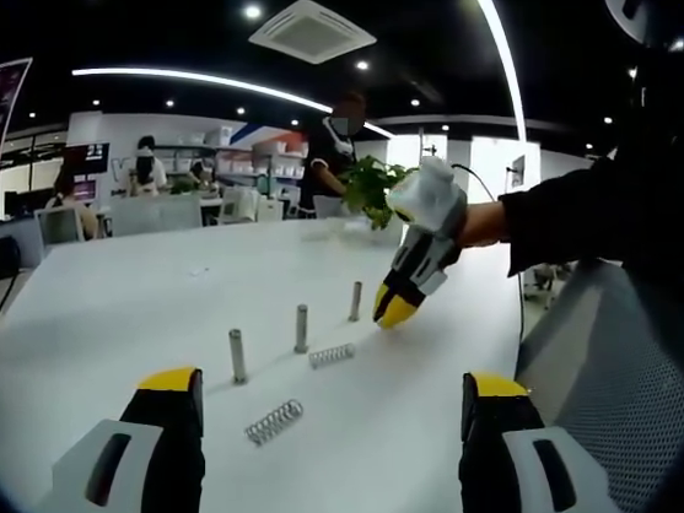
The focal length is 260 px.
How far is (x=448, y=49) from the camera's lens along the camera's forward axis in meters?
2.177

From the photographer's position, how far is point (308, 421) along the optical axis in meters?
0.187

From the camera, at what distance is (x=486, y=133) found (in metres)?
3.891

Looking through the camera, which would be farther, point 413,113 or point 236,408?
point 413,113

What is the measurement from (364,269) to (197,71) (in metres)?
4.132

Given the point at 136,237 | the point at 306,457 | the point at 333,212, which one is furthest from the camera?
the point at 333,212

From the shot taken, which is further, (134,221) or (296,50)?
(296,50)

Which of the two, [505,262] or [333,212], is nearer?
[505,262]

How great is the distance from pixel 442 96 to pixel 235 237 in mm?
4231

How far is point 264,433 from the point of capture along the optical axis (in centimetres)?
16.7

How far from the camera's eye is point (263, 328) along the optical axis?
33.0 centimetres

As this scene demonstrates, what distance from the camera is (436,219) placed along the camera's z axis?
25.8 centimetres

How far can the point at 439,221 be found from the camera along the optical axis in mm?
257

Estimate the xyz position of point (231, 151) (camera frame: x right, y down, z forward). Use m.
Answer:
(-2.106, -1.999, 4.361)

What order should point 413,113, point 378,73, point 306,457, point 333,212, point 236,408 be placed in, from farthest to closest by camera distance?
1. point 413,113
2. point 378,73
3. point 333,212
4. point 236,408
5. point 306,457

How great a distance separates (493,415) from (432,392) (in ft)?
0.623

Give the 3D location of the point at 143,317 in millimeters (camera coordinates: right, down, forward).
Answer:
(-295, 92, 296)

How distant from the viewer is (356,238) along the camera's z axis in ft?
3.408

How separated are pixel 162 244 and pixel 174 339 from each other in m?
0.592

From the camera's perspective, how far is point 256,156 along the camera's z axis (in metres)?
4.585

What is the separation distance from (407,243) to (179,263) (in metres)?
0.534

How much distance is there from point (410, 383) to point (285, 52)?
10.354ft

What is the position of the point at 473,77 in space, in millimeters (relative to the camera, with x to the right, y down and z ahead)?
(1856, -2498, 2666)
